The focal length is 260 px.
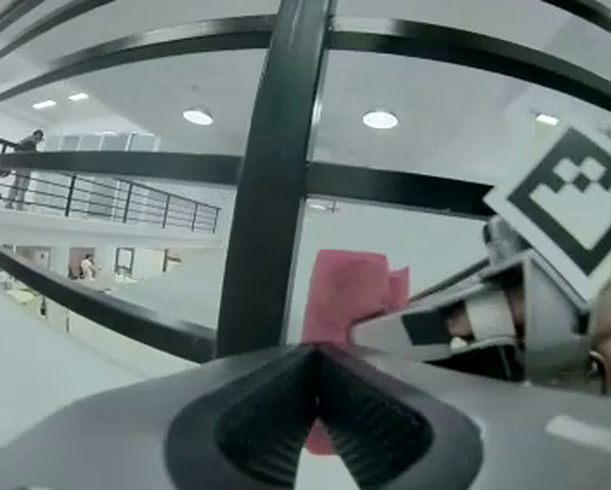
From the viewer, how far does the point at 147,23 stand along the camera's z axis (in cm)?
268.9

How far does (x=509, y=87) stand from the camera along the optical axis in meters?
1.86

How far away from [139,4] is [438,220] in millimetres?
4413

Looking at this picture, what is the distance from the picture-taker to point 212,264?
1.68 meters

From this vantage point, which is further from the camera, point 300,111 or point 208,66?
point 208,66

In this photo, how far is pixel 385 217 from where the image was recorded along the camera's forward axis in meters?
1.52

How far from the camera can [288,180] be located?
20.3 centimetres

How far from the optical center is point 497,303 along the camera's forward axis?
11.4cm

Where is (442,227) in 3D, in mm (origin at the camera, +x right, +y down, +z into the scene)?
(819, -95, 1455)

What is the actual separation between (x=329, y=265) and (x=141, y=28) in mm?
4744

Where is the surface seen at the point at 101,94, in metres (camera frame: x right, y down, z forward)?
(-3.165, -2.239, 3.053)

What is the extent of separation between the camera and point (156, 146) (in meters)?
4.74

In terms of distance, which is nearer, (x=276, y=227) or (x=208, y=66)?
(x=276, y=227)

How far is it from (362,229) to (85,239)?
3968 millimetres

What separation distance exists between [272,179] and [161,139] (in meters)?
5.81

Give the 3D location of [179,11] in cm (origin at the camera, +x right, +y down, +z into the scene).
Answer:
(-175.4, -312.3, 256.7)

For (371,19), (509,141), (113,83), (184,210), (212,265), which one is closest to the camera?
(371,19)

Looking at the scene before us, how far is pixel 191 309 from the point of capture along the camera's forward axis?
5.541 ft

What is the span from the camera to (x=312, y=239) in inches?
62.38

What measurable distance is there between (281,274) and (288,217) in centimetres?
4.5

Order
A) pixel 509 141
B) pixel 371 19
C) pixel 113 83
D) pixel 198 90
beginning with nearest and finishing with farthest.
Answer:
pixel 371 19, pixel 509 141, pixel 113 83, pixel 198 90

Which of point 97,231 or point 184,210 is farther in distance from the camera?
point 184,210

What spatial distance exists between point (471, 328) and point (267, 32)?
299mm
